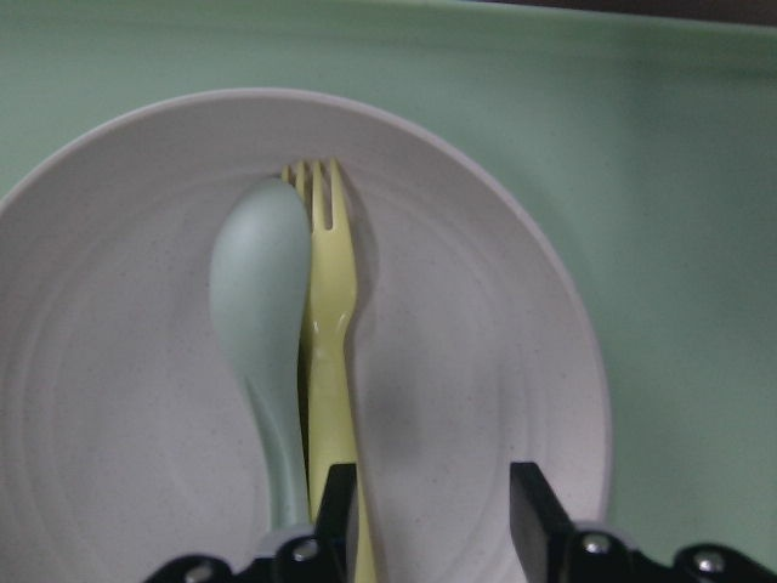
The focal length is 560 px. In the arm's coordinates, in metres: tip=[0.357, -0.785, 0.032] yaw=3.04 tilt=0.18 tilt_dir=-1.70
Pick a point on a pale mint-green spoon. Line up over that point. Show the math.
Pale mint-green spoon: pixel (260, 264)
Where the gripper would land: (427, 472)
Gap right in the picture ≈ -0.051 m
Gap up in the picture ≈ 0.069 m
Picture right, in the arm's axes = (cos(yaw), sin(yaw)) = (cos(3.04), sin(3.04)) = (-0.995, 0.101)
Picture up, in the arm's axes = (-sin(yaw), cos(yaw)) = (-0.101, -0.995)
Move = gap right * picture right + gap up * picture up = -0.051 * (-0.995, 0.101) + 0.069 * (-0.101, -0.995) = (0.044, -0.074) m
New position = tip + move = (0.357, -0.785) + (0.044, -0.074) = (0.401, -0.859) m
Distance to move = sqrt(0.044^2 + (-0.074)^2) = 0.086 m
Already lined up (within 0.02 m)? 0.086 >= 0.02, so no
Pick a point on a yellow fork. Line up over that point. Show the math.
Yellow fork: pixel (330, 306)
Where the gripper would land: (427, 472)
Gap right in the picture ≈ -0.030 m
Gap up in the picture ≈ 0.056 m
Picture right, in the arm's axes = (cos(yaw), sin(yaw)) = (cos(3.04), sin(3.04)) = (-0.995, 0.101)
Picture up, in the arm's axes = (-sin(yaw), cos(yaw)) = (-0.101, -0.995)
Move = gap right * picture right + gap up * picture up = -0.030 * (-0.995, 0.101) + 0.056 * (-0.101, -0.995) = (0.024, -0.059) m
New position = tip + move = (0.357, -0.785) + (0.024, -0.059) = (0.381, -0.844) m
Distance to move = sqrt(0.024^2 + (-0.059)^2) = 0.064 m
Already lined up (within 0.02 m)? 0.064 >= 0.02, so no
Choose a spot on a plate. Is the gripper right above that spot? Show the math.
Plate: pixel (134, 467)
Where the gripper would land: (427, 472)
Gap right in the picture ≈ -0.098 m
Gap up in the picture ≈ 0.004 m
Picture right, in the arm's axes = (cos(yaw), sin(yaw)) = (cos(3.04), sin(3.04)) = (-0.995, 0.101)
Picture up, in the arm's axes = (-sin(yaw), cos(yaw)) = (-0.101, -0.995)
Move = gap right * picture right + gap up * picture up = -0.098 * (-0.995, 0.101) + 0.004 * (-0.101, -0.995) = (0.097, -0.014) m
New position = tip + move = (0.357, -0.785) + (0.097, -0.014) = (0.454, -0.799) m
Distance to move = sqrt(0.097^2 + (-0.014)^2) = 0.098 m
Lined up (within 0.02 m)? 0.098 >= 0.02, so no
